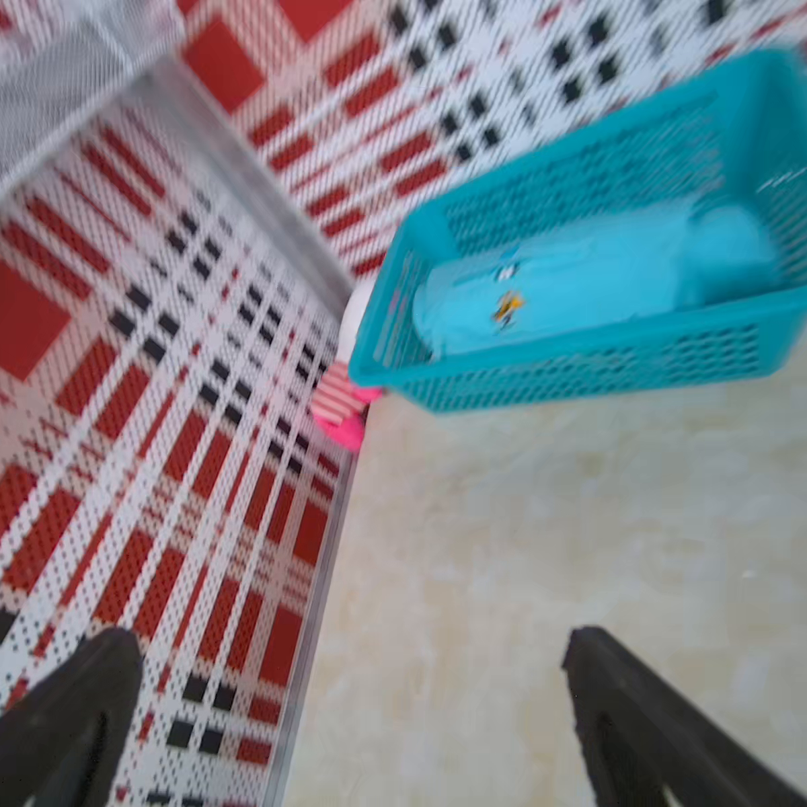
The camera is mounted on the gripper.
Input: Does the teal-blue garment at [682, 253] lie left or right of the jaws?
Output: From what I can see, right.
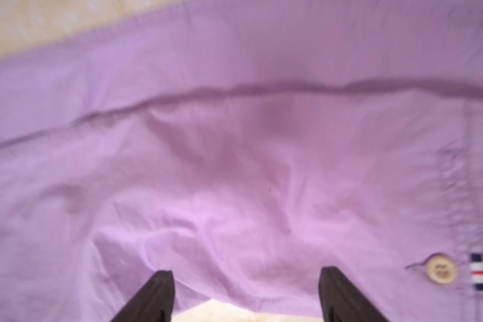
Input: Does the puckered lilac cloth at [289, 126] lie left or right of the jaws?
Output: From what I can see, right.
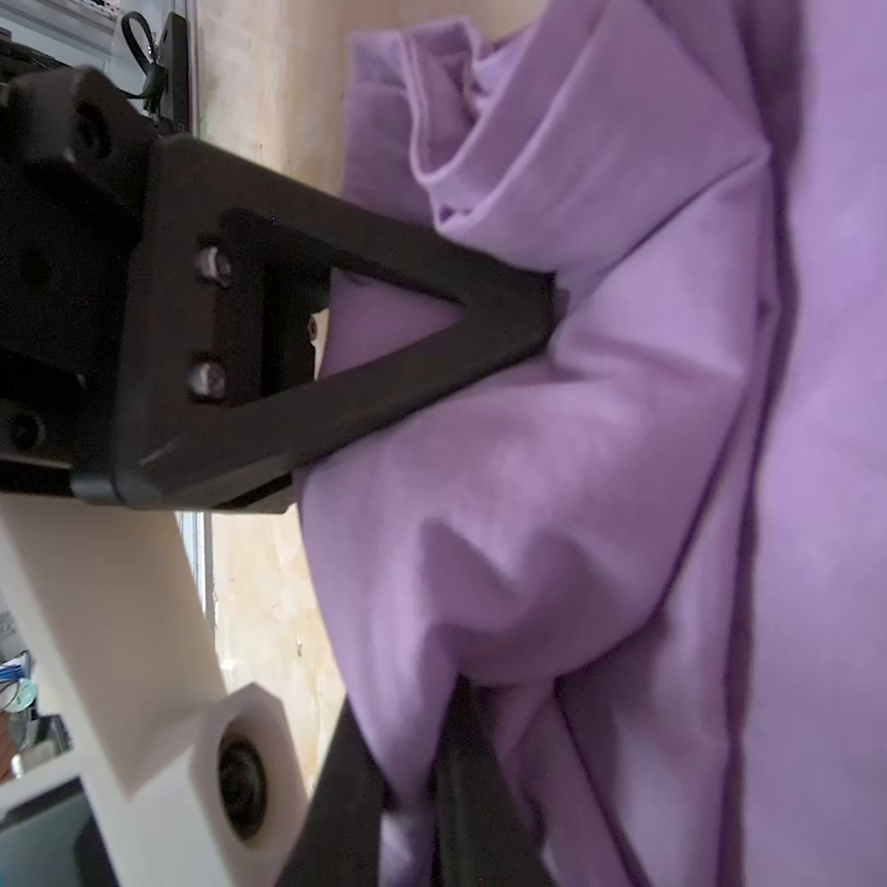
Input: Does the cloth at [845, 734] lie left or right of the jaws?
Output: From what I can see, right.
